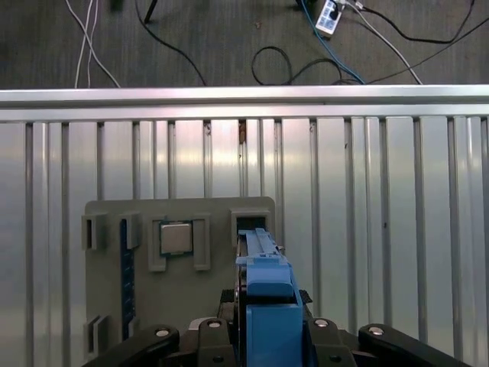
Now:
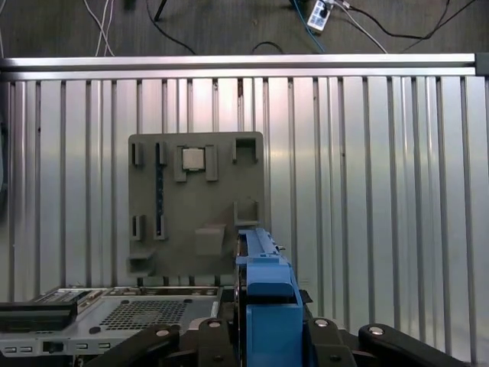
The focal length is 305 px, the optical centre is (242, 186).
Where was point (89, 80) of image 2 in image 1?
[31, 122]
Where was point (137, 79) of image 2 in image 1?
[97, 121]
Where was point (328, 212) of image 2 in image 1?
[364, 307]
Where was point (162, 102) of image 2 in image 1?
[133, 154]
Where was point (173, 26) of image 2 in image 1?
[165, 29]
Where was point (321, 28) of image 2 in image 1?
[331, 32]
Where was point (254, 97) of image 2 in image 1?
[262, 145]
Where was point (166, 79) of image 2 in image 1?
[139, 120]
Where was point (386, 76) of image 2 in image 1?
[446, 116]
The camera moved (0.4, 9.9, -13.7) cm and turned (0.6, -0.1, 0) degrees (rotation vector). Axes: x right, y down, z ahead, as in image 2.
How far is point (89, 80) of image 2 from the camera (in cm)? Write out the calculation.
Match in image 1: (31, 122)
Lens distortion: small
Without the rotation = (31, 122) rotated by (-0.6, 0.1, 0) degrees = (32, 125)
Parallax in x = 32 - 89 = -57 px
Pixels from centre = 32 - 242 = -210 px
Depth = (focal length · move right - pixels from centre · move ahead) / parallax = (305 · 0.4 - (-210) · (-13.7)) / (-57) = (122 - 2877) / (-57) = -2755 / (-57) = 48.3 cm
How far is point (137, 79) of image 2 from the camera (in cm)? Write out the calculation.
Match in image 1: (97, 121)
Lens distortion: small
Without the rotation = (97, 121) rotated by (-0.6, 0.1, 0) degrees = (98, 124)
Parallax in y = 124 - 79 = 45 px
Pixels from centre = 124 - 186 = -62 px
Depth = (focal length · move down - pixels from centre · move ahead) / parallax = (305 · 9.9 - (-62) · (-13.7)) / 45 = (3019.5 - 849.4) / 45 = 2170.1 / 45 = 48.2 cm
